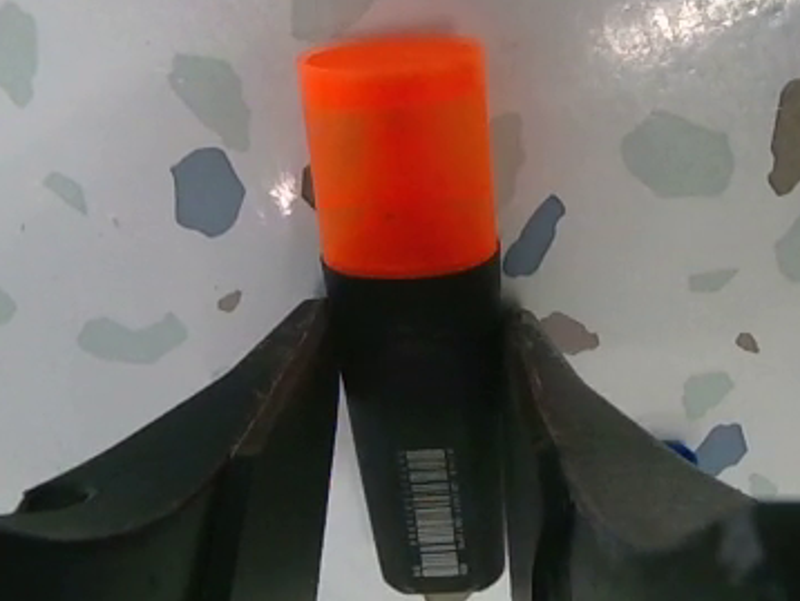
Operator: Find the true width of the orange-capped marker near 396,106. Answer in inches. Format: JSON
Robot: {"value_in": 1.0}
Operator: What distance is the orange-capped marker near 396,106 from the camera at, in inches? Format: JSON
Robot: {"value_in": 4.7}
